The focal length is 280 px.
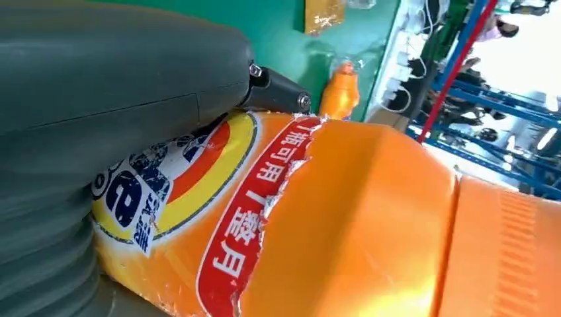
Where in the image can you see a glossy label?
(198,198)

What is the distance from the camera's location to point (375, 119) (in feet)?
3.091
